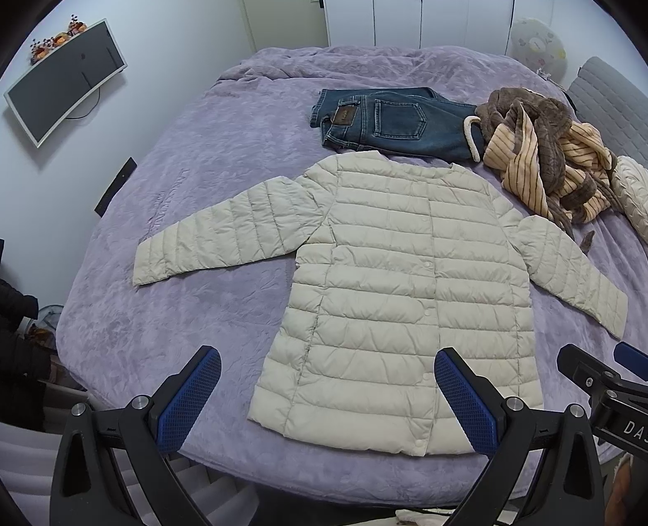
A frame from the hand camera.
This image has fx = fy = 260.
Using depth, how far is the spot at x=431, y=230 from the spot at x=203, y=108 (cm)?
95.6
So how far away from us is the spot at x=517, y=215 in this picture (cm)?
42.9
Distance of the spot at x=431, y=230 from the lens (cm)?
41.8
